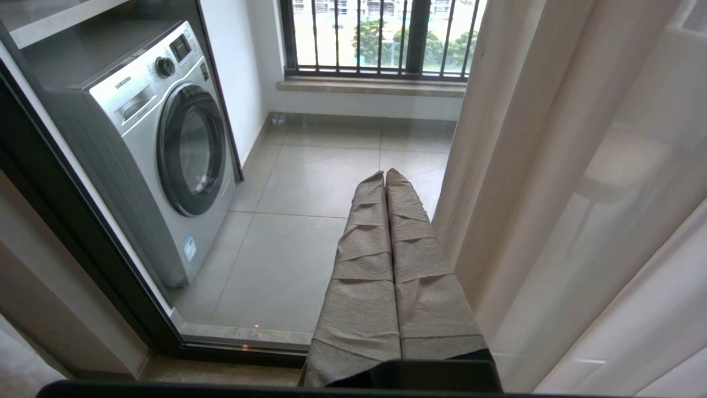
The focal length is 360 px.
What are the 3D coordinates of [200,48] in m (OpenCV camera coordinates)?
(-0.551, -0.542, 1.238)

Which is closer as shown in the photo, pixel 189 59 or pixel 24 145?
pixel 24 145

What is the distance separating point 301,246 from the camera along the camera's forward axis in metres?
1.469

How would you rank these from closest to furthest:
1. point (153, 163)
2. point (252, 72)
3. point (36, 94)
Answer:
point (36, 94), point (153, 163), point (252, 72)

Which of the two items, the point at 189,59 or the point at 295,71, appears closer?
the point at 189,59

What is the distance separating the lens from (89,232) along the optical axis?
776 millimetres

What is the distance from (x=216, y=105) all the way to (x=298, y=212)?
549mm

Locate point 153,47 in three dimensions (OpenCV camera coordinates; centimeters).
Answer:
(-58.9, -45.1, 101.9)

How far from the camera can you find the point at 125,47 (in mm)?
979

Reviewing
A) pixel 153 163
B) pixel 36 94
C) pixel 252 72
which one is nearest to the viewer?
pixel 36 94

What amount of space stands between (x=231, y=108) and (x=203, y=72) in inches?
10.95

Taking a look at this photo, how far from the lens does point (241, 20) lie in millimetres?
1578

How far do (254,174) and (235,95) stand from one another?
0.376 meters

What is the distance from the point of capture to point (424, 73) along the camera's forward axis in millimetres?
1913

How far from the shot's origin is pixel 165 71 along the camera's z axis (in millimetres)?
1052

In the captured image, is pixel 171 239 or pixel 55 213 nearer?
pixel 55 213

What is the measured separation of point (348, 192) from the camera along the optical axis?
166.1cm

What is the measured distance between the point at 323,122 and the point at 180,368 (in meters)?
1.363

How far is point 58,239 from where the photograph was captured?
2.549ft

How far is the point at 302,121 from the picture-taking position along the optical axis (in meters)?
2.000

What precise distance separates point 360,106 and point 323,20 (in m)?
0.462

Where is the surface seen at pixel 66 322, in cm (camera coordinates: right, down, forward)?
(-70.3, 28.7, 85.4)

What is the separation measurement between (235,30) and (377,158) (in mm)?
868
